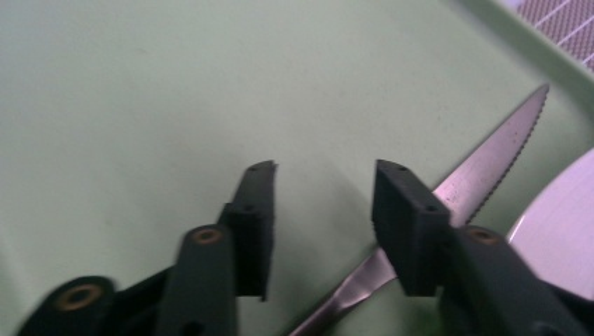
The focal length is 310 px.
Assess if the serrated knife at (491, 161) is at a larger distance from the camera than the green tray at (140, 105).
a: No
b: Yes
a

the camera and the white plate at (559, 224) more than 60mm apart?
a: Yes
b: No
a

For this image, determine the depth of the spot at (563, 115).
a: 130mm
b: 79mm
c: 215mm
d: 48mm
a

